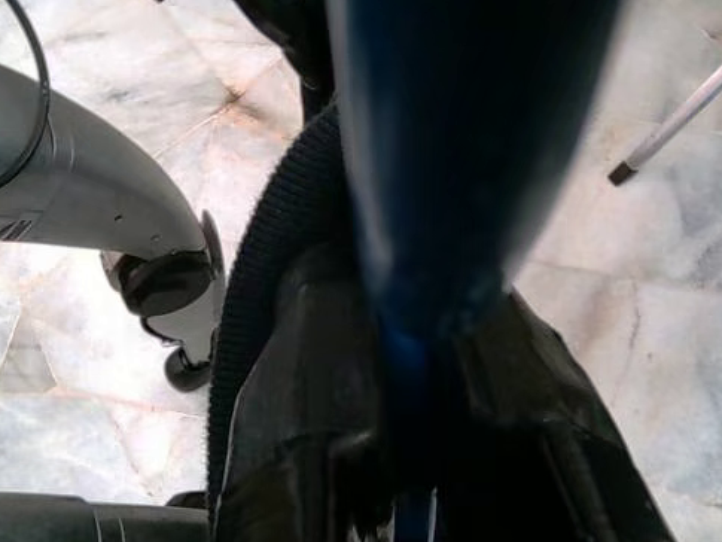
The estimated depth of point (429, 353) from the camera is 8 cm.
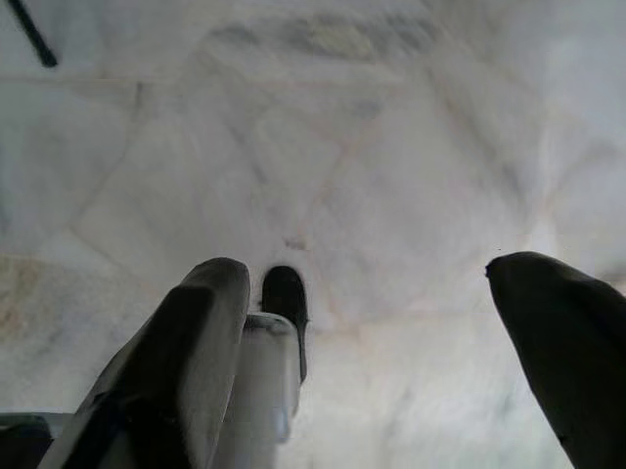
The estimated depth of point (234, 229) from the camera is 65 cm.
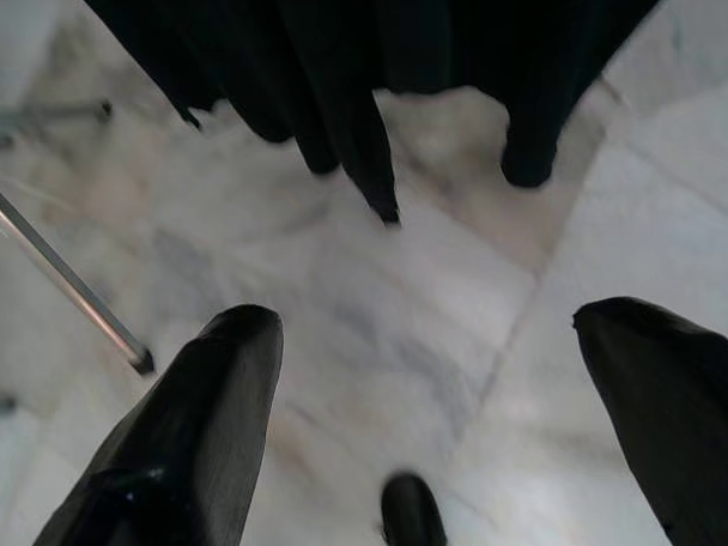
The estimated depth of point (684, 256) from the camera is 63 cm.
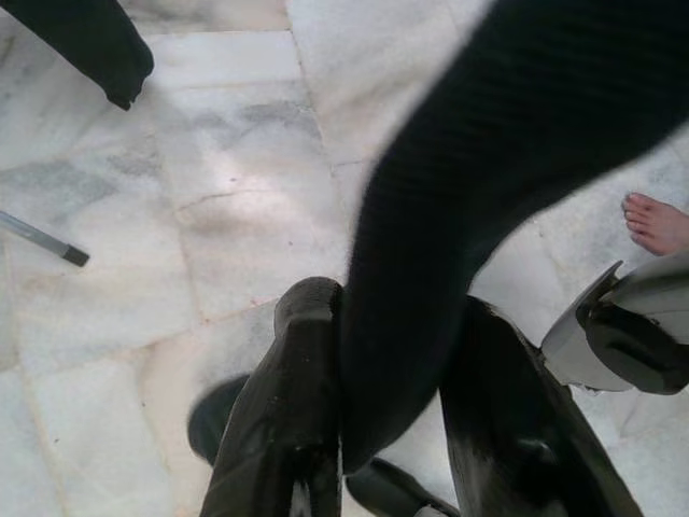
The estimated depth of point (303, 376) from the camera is 6 cm.
